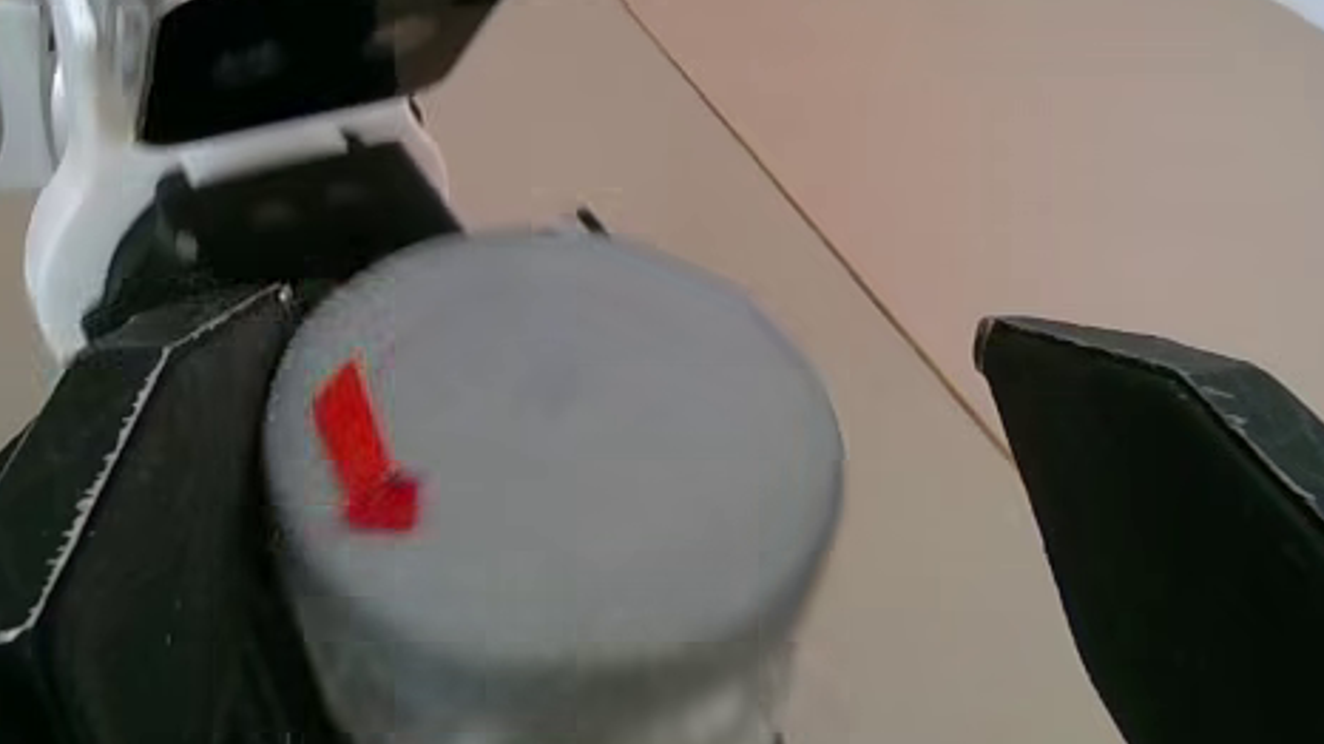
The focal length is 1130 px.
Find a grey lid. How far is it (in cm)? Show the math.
Location: (546, 407)
Opposite edges: (272, 481), (838, 432)
Apparent span = sqrt((838 - 272)^2 + (481 - 432)^2) = 568 px
True span ≈ 4.4 cm
Depth = focal length * true span / apparent span = 1130 * 4.4 / 568 = 8.8 cm
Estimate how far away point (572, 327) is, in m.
0.094
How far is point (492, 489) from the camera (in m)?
0.082
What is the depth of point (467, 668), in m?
0.075
